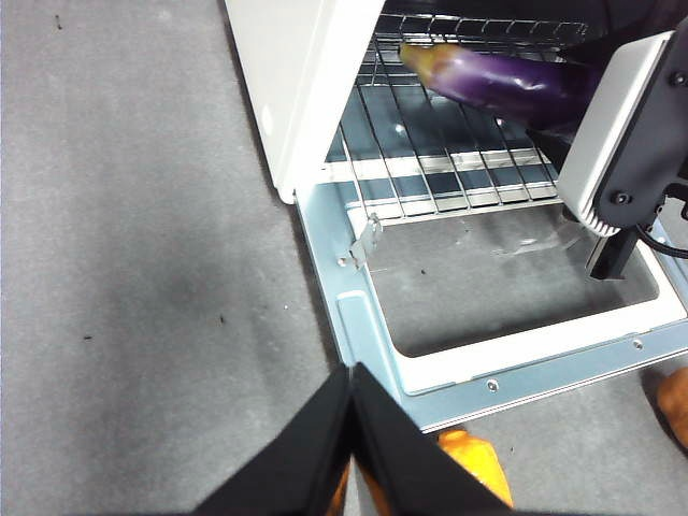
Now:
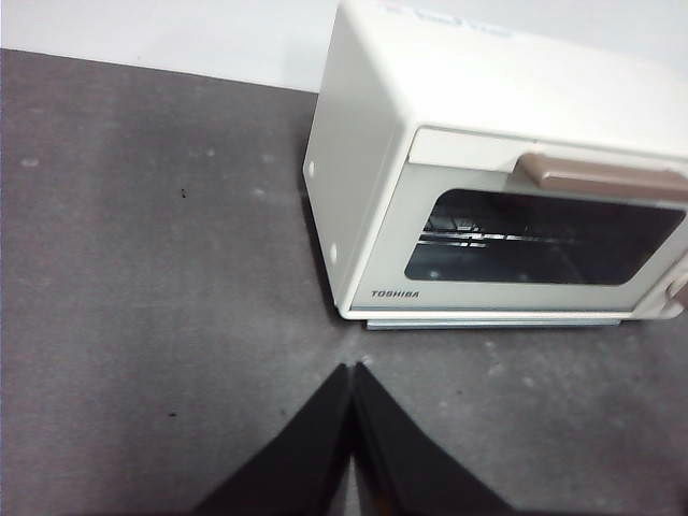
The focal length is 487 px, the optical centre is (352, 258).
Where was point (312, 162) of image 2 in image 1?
out of view
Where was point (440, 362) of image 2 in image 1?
[401, 239]
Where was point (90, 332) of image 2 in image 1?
out of view
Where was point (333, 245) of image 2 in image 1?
[266, 109]
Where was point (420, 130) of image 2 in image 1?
out of view
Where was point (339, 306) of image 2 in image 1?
[280, 188]
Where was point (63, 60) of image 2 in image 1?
out of view
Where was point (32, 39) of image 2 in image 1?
out of view
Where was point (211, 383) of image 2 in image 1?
[130, 293]
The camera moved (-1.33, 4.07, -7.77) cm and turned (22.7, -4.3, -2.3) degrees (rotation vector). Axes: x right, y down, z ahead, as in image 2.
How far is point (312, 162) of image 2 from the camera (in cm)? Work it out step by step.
Same point in image 1: out of view, so can't triangulate
Depth by eye ≈ 48.7 cm
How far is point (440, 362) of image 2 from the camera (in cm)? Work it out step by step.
Same point in image 1: (401, 239)
Lens distortion: small
With the camera's turn undone = (401, 239) rotated by (-22.7, 4.3, 2.3) degrees = (440, 444)
Disparity in y = 444 - 362 = 82 px
Pixels from centre = 444 - 258 = 186 px
Depth = (focal length × move down - pixels from centre × move ahead) / disparity = (487 × 4.07 - 186 × (-7.77)) / 82 = (1982.09 - (-1445.22)) / 82 = 3427.31 / 82 = 41.8 cm
